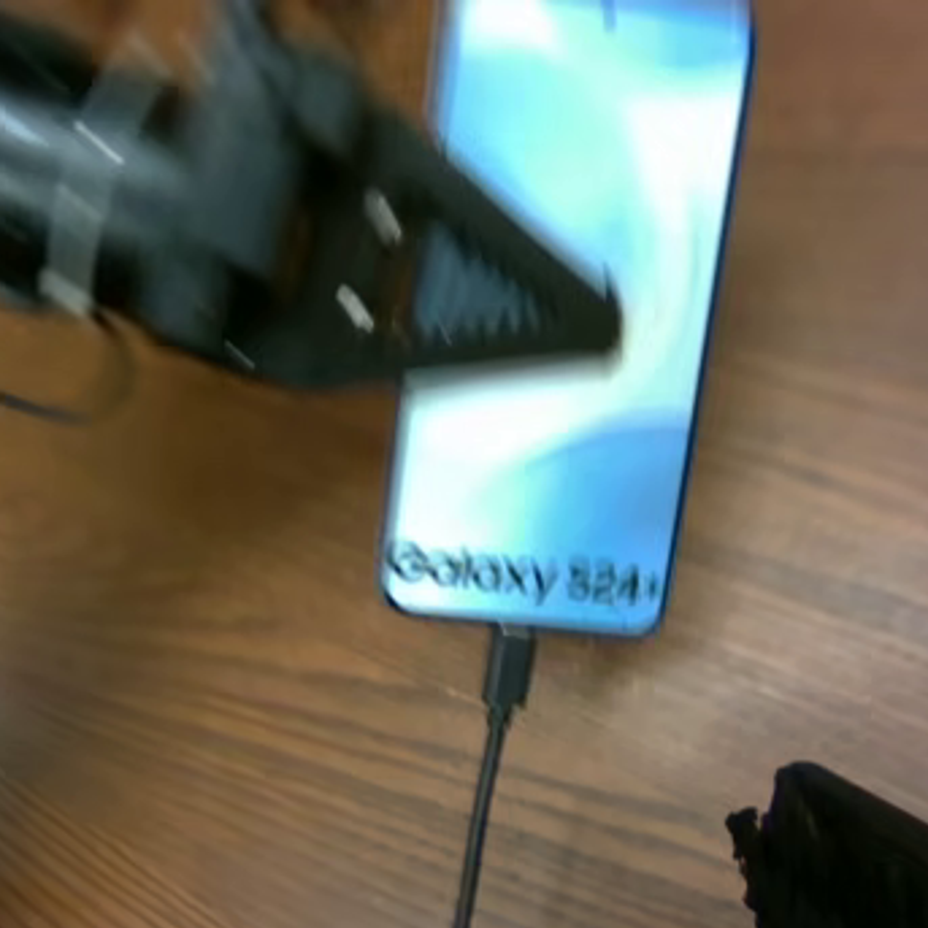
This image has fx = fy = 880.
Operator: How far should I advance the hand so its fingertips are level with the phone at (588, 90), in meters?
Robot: Around 0.16 m forward.
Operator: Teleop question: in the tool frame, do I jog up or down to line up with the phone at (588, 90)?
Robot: It's up.
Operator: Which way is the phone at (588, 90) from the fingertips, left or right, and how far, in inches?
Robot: Estimate: 2 in right.
